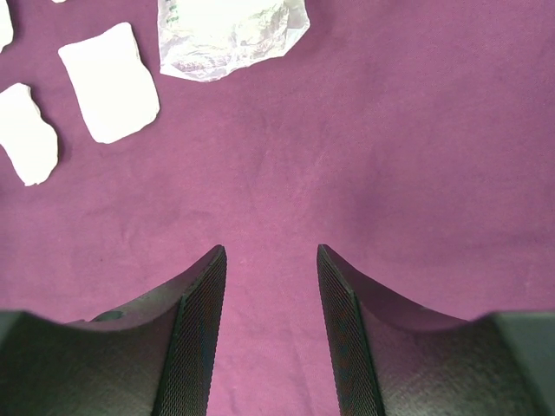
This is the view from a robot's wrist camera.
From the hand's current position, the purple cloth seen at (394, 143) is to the right.
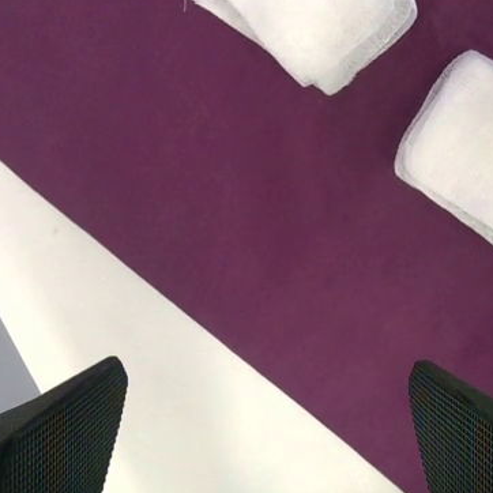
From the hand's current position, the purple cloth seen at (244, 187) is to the left.
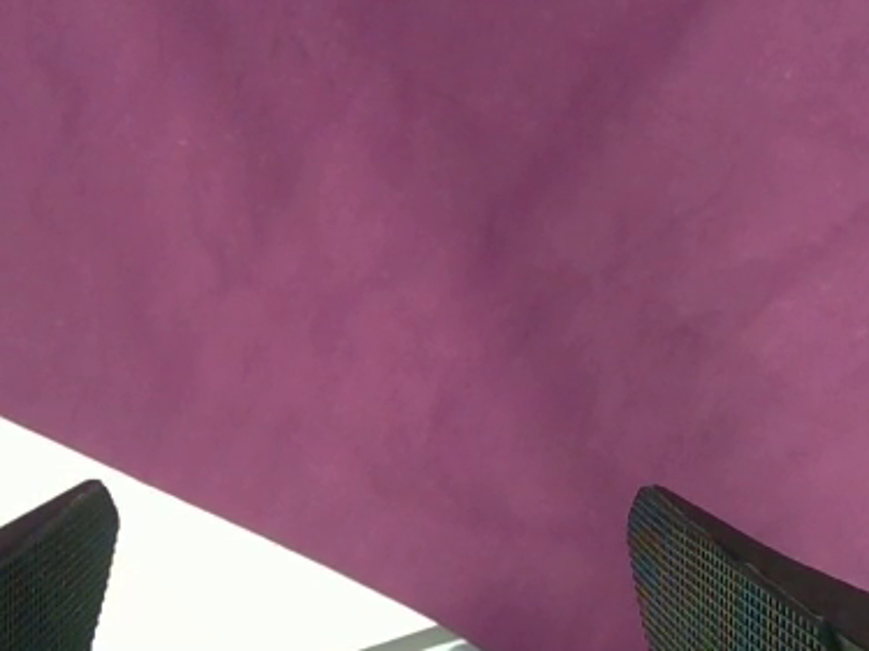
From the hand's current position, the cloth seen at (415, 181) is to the right.
